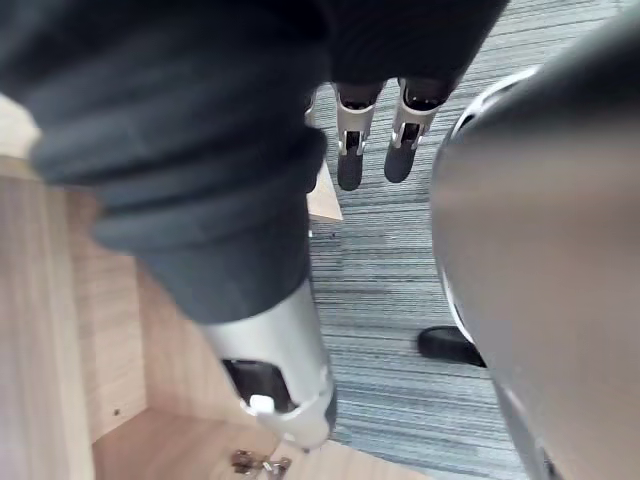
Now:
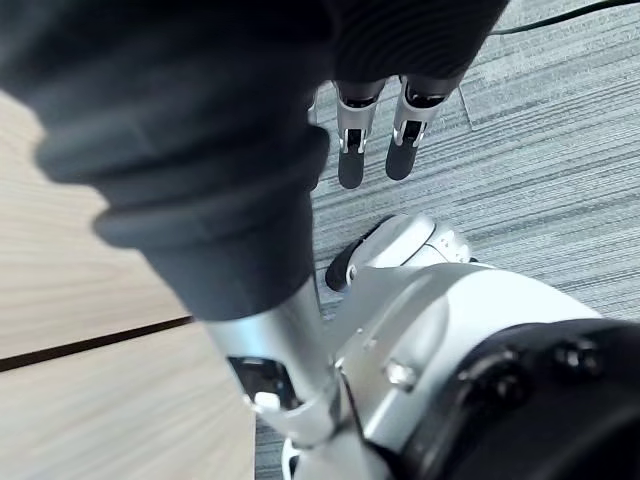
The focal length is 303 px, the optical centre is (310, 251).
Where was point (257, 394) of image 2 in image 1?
on the gripper
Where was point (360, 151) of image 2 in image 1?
on the gripper
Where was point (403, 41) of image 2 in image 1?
on the gripper
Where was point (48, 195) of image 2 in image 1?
hidden
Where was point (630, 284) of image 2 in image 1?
out of view
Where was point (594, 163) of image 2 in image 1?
out of view
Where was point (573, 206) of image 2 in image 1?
out of view
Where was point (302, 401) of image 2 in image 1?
on the gripper
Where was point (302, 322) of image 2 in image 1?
moved
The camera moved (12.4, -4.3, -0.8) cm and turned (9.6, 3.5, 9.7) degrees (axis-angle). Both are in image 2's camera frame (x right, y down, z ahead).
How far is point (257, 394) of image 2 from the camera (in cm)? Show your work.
Same point in image 1: it moves with the camera, so can't triangulate
Depth ≈ 7.9 cm
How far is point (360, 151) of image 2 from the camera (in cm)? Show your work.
Same point in image 1: it moves with the camera, so can't triangulate
Depth ≈ 18.4 cm
